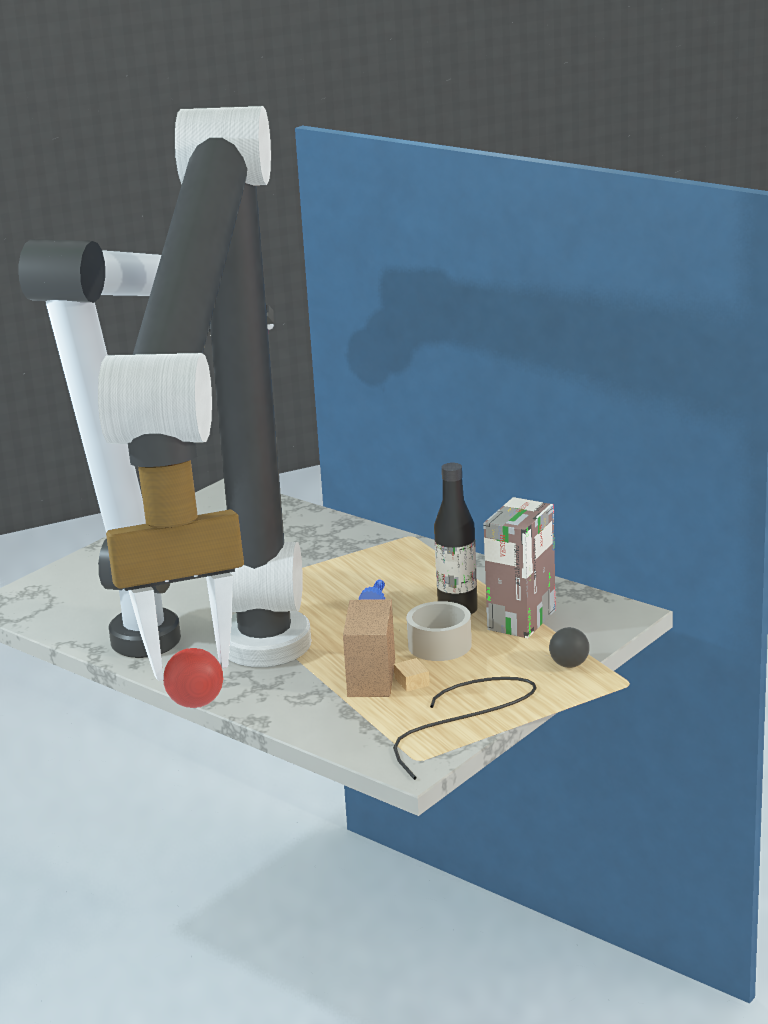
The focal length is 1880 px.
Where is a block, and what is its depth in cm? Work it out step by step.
Pixel: (411, 674)
Opposite edges: (395, 678), (427, 670)
Span in the image = sqrt((427 - 395)^2 + (678 - 670)^2) = 33 px
Physical span: about 4.7 cm
Depth = focal length * physical span / span in the image = 1880 * 4.7 / 33 = 267.8 cm
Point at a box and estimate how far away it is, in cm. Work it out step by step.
Pixel: (519, 567)
Opposite edges: (518, 498), (521, 636)
Span in the image = sqrt((521 - 518)^2 + (636 - 498)^2) = 138 px
Physical span: about 20.0 cm
Depth = focal length * physical span / span in the image = 1880 * 20.0 / 138 = 272.5 cm
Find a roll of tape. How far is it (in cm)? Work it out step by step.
Pixel: (439, 631)
Opposite edges: (407, 631), (470, 631)
Span in the image = 470 - 407 = 63 px
Physical span: about 9.0 cm
Depth = focal length * physical span / span in the image = 1880 * 9.0 / 63 = 268.6 cm
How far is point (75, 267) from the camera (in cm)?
238.2
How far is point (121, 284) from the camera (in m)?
2.554
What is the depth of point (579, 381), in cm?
306.9
